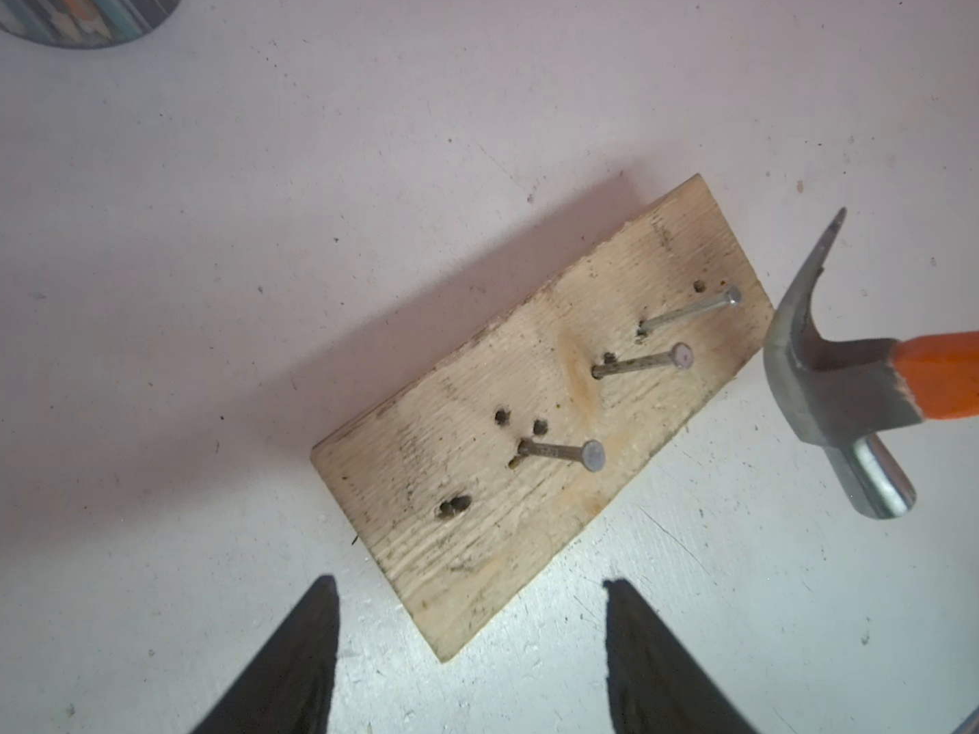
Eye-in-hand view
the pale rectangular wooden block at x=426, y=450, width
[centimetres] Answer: 7.9
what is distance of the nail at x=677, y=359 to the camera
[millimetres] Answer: 166
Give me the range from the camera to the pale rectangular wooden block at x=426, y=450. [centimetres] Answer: 15.7
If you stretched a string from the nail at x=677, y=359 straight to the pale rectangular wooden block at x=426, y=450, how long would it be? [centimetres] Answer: 9.5
